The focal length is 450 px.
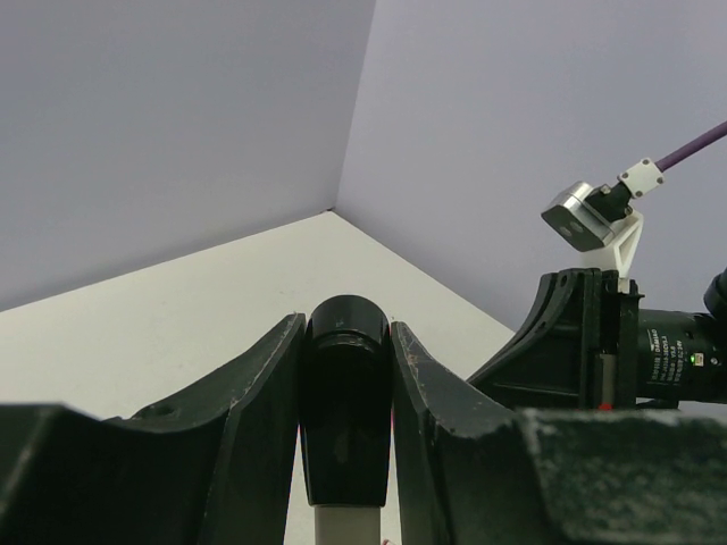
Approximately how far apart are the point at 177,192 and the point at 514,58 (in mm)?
561

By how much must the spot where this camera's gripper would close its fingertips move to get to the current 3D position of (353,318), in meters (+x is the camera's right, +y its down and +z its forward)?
(0.003, -0.005, -0.021)

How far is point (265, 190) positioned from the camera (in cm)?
83.9

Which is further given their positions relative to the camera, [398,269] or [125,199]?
[398,269]

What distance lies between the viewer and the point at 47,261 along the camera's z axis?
604 millimetres

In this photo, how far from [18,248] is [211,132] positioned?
305 millimetres

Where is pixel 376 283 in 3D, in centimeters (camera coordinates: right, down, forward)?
(2.8, 1.0, 81.5)

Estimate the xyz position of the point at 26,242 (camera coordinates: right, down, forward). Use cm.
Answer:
(-43.3, -4.6, 57.2)

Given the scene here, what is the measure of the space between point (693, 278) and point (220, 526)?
732mm

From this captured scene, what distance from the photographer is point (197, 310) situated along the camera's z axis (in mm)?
665

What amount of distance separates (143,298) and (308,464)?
2.002 feet

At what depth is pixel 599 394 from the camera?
253 millimetres

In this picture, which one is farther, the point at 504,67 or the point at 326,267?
the point at 326,267

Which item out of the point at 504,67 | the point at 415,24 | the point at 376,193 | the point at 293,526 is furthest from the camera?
the point at 376,193

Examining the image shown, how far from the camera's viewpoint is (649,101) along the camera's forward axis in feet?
1.923

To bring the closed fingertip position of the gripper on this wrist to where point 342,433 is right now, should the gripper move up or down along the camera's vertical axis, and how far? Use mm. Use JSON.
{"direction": "down", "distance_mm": 28}

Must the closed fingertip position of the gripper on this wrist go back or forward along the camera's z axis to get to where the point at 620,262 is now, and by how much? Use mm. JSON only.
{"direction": "forward", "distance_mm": 120}

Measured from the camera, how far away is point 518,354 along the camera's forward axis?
27.4 centimetres

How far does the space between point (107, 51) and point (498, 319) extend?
73.2 cm

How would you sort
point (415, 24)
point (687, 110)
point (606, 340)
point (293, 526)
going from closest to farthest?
point (606, 340) → point (293, 526) → point (687, 110) → point (415, 24)

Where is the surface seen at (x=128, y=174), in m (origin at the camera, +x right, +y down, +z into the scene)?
(-0.327, -0.146, 0.624)

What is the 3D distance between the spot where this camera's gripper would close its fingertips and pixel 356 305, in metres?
0.019

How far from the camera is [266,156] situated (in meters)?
0.796

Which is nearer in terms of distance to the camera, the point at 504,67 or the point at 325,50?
the point at 504,67

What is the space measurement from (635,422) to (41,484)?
4.6cm

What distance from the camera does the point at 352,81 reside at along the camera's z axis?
33.68 inches

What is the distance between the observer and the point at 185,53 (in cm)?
59.1
